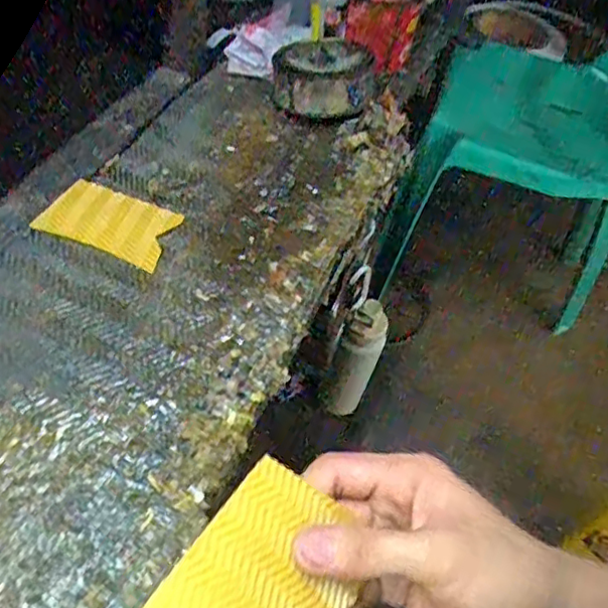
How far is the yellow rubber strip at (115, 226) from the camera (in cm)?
51.3
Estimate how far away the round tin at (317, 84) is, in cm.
63.6
